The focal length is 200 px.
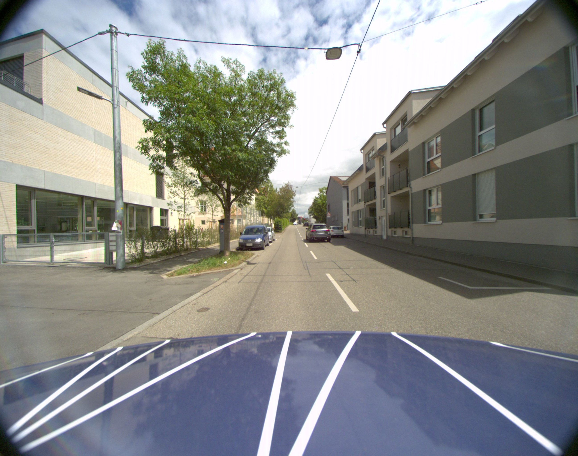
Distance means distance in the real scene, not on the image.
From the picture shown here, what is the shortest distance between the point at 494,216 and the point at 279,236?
78.4 ft

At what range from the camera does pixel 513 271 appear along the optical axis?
6788 millimetres

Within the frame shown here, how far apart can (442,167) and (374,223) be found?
9.42 meters

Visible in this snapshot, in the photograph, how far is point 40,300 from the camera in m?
4.87

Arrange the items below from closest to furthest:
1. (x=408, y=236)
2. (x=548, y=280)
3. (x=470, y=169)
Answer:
(x=548, y=280)
(x=470, y=169)
(x=408, y=236)

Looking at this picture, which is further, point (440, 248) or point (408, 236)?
point (408, 236)

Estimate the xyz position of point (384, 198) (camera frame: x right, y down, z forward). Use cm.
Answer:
(858, -287, 1850)

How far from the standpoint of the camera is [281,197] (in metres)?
39.5

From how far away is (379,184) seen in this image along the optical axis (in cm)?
1893

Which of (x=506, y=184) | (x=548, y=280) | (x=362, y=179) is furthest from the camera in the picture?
(x=362, y=179)

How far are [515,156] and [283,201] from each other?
3341 cm

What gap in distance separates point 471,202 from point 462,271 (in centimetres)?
371

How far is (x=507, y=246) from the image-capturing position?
7.61 metres

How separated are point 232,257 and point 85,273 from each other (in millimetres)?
5232

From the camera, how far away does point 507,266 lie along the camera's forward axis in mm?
7433

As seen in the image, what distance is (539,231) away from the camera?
661cm

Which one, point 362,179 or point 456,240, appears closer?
point 456,240

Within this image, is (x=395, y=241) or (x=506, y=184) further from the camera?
(x=395, y=241)

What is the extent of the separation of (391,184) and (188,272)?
52.2 ft

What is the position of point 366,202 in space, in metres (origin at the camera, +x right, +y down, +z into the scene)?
(8.30, -3.04, 21.93)

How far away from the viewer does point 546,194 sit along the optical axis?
21.1ft

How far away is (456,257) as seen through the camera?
942 centimetres

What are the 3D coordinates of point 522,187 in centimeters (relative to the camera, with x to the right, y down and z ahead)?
(811, -150, 710)
